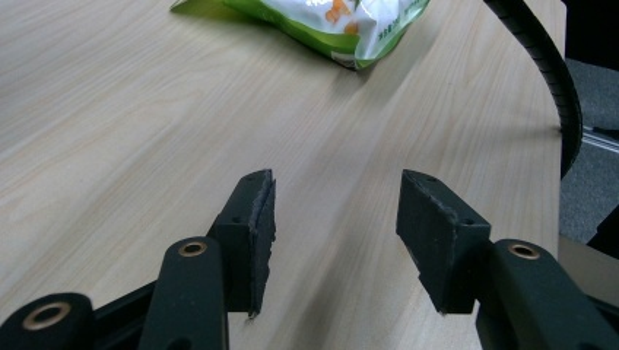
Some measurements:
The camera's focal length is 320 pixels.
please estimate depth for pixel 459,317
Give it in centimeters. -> 14.0 centimetres
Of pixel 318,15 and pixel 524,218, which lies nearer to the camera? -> pixel 524,218
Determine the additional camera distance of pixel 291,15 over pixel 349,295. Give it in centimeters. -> 9.3 centimetres
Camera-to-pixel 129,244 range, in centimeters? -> 15.5 centimetres
